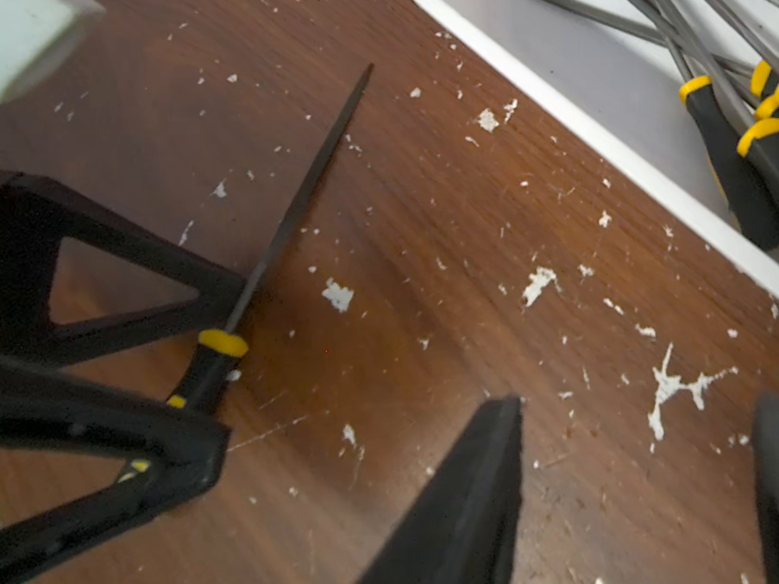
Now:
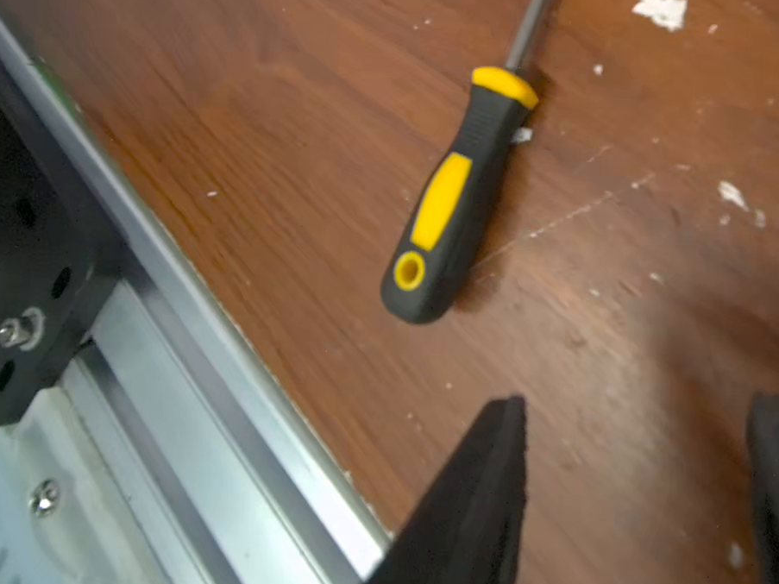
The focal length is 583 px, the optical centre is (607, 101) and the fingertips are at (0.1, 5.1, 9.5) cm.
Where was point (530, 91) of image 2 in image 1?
[242, 345]
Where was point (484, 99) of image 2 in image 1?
[203, 354]
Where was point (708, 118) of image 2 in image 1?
[348, 378]
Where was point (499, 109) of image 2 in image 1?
[215, 360]
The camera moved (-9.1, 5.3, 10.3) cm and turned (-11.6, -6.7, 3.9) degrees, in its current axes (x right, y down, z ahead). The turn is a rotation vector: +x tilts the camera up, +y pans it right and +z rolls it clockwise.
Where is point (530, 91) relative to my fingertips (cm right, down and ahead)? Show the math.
Match in image 1: (242, 345)
Lens distortion: small
Without the rotation = (242, 345) rotated by (11.6, 6.7, -3.9) degrees = (361, 224)
Disparity in x = 361 - 530 = -169 px
Pixels from centre = 361 - 607 = -246 px
Depth = (focal length · move right - pixels from centre · move ahead) / disparity = (583 · (-9.1) - (-246) · 10.3) / (-169) = (-5305.3 - (-2533.8)) / (-169) = -2771.5 / (-169) = 16.4 cm
Right of the camera = (x - centre x) · depth / focal length = (530 - 607) · 16.4 / 583 = -2.2 cm
Down from the camera = (y - centre y) · depth / focal length = (91 - 101) · 16.4 / 583 = -0.3 cm
From the fingertips = (right, down, depth) - fingertips = (-2.2, -0.3, 16.4) - (0.1, 5.1, 9.5) = (-2.3, -5.4, 6.9) cm
Between the fingers? no
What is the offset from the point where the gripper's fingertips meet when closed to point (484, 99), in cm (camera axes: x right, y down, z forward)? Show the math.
Match in image 1: (203, 354)
Lens distortion: small
Without the rotation = (203, 354) rotated by (11.6, 6.7, -3.9) degrees = (330, 233)
Disparity in x = 330 - 484 = -154 px
Pixels from centre = 330 - 607 = -277 px
Depth = (focal length · move right - pixels from centre · move ahead) / disparity = (583 · (-9.1) - (-277) · 10.3) / (-154) = (-5305.3 - (-2853.1)) / (-154) = -2452.2 / (-154) = 15.9 cm
Right of the camera = (x - centre x) · depth / focal length = (484 - 607) · 15.9 / 583 = -3.4 cm
Down from the camera = (y - centre y) · depth / focal length = (99 - 101) · 15.9 / 583 = -0.1 cm
From the fingertips = (right, down, depth) - fingertips = (-3.4, -0.1, 15.9) - (0.1, 5.1, 9.5) = (-3.5, -5.2, 6.4) cm
Between the fingers? no
